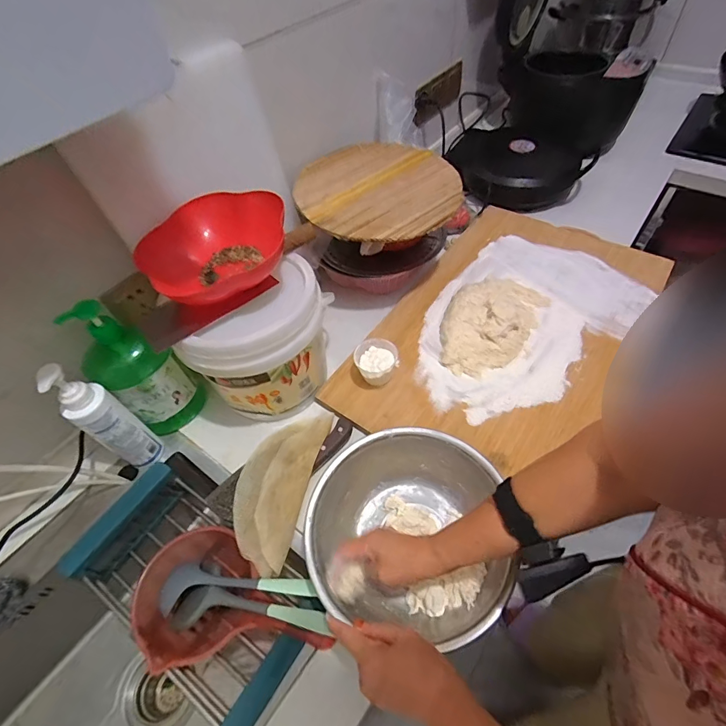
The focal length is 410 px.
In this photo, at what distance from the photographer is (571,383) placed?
2.286 feet

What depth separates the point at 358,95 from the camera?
88.7 cm

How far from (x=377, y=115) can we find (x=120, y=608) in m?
1.070

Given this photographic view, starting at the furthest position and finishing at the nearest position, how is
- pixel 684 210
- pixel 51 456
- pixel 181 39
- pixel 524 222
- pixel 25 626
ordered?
pixel 684 210 > pixel 524 222 > pixel 25 626 > pixel 51 456 > pixel 181 39

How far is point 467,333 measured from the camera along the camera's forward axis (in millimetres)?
743

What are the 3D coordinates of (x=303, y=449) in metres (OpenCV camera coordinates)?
(-0.095, 0.141, 0.667)

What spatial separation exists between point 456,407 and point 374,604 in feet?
1.045

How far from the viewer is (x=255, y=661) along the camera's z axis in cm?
66.3

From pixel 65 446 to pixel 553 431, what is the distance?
784mm

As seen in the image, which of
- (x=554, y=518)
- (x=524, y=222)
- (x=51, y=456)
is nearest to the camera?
(x=554, y=518)

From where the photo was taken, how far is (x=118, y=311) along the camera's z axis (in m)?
0.667

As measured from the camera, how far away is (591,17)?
4.379 feet

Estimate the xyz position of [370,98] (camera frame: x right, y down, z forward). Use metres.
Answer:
(0.020, -0.589, 0.902)

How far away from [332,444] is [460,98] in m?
1.155

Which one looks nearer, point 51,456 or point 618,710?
point 618,710

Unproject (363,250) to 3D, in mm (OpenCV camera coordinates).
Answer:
(3, -215, 776)

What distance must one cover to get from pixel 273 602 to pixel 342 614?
0.131 m

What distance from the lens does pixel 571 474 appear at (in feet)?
1.279

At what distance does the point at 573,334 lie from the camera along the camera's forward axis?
76.4 centimetres

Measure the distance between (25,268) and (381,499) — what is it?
2.194ft

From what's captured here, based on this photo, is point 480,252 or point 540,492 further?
point 480,252

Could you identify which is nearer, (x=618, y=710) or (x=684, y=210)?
(x=618, y=710)

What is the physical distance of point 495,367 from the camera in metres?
0.721
